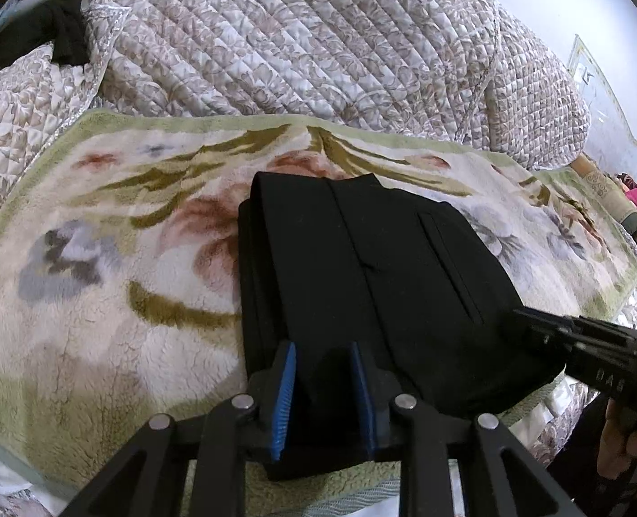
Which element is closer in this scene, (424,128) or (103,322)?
(103,322)

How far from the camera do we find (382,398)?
0.077 metres

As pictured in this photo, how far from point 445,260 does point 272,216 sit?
121mm

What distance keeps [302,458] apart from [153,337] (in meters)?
0.100

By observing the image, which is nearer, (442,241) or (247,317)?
(247,317)

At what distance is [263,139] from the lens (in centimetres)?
34.1

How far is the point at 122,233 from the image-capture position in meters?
0.179

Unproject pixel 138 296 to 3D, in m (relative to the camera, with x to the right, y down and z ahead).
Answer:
(-0.114, 0.022, 0.147)

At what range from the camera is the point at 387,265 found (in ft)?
0.538

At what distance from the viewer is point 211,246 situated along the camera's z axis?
19.4cm

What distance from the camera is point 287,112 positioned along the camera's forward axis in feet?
1.471

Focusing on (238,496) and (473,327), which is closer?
(238,496)

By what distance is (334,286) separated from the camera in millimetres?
146

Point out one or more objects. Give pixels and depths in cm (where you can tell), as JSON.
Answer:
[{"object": "black pants", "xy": [368, 259], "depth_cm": 16.4}, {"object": "floral fleece blanket", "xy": [98, 282], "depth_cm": 14.0}, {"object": "quilted floral bedspread", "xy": [278, 34]}]

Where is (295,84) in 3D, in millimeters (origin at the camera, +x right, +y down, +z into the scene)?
(-41, -311, 422)

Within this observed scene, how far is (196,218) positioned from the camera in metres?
0.216

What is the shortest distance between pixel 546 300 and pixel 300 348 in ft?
0.902

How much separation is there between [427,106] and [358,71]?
184mm
